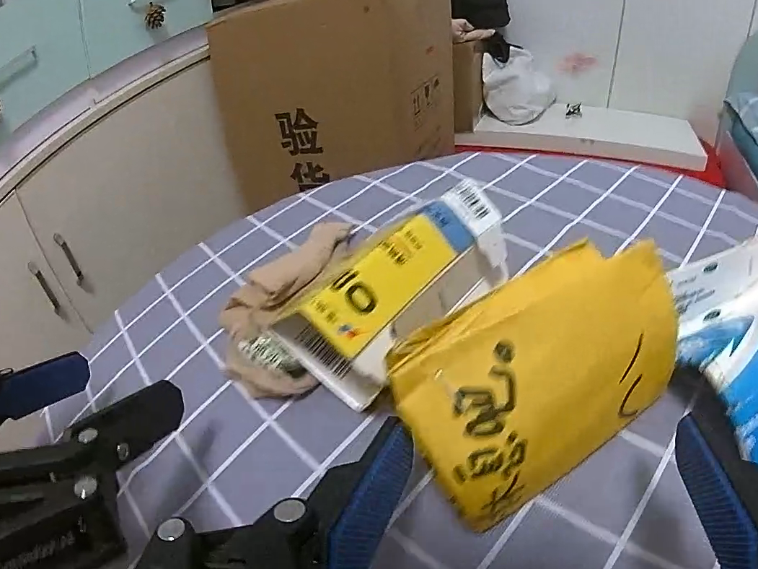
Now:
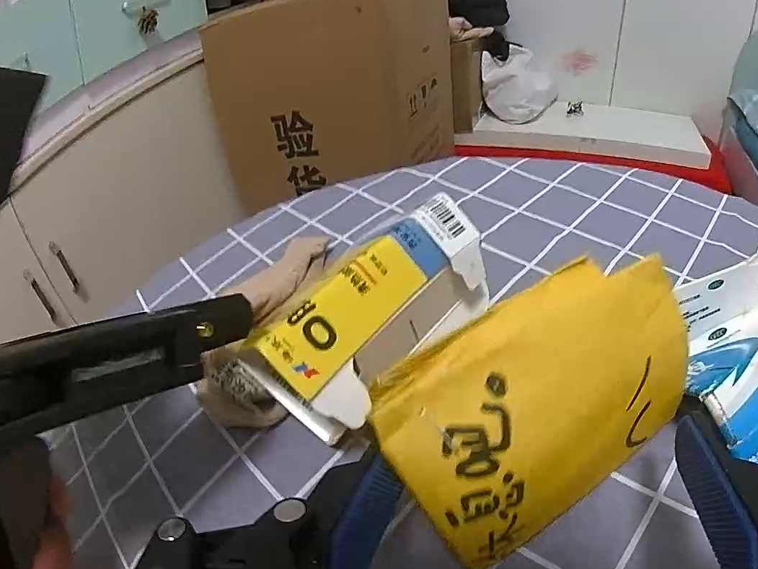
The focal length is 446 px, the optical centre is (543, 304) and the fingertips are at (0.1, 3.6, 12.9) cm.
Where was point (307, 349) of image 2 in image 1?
[349, 312]
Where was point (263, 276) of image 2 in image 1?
[289, 258]
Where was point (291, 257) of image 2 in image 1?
[317, 239]
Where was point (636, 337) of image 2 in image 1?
[630, 313]
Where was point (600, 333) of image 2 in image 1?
[597, 309]
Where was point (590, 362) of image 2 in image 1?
[587, 335]
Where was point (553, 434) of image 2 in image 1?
[554, 399]
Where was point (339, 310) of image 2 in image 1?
[379, 278]
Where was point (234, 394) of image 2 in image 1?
[264, 366]
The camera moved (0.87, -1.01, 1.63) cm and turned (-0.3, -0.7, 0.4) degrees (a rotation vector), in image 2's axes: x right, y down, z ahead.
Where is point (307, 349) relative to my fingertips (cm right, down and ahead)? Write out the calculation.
In image 1: (349, 312)
Lens distortion: too large to triangulate
Depth by eye ≈ 11.2 cm
Right of the camera ≈ -6.6 cm
Down from the camera ≈ 1.2 cm
From the fingertips = (right, down, depth) − fingertips = (-6.6, 1.2, 11.2) − (0.1, 3.6, 12.9) = (-6.7, -2.4, -1.7) cm
Between the fingers? no
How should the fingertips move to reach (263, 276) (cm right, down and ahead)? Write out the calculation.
In image 1: (289, 258)
Lens distortion: too large to triangulate
Depth by eye ≈ 19.0 cm
Right of the camera ≈ -14.0 cm
Down from the camera ≈ -1.4 cm
From the fingertips = (right, down, depth) − fingertips = (-14.0, -1.4, 19.0) − (0.1, 3.6, 12.9) = (-14.1, -5.0, 6.1) cm
Between the fingers? no
